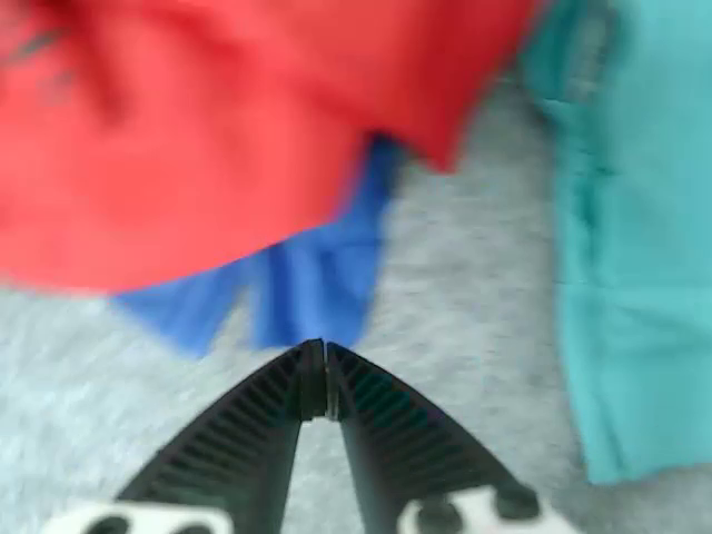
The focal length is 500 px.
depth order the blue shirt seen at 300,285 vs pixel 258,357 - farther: pixel 258,357
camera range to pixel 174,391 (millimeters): 229
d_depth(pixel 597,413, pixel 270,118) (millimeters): 101
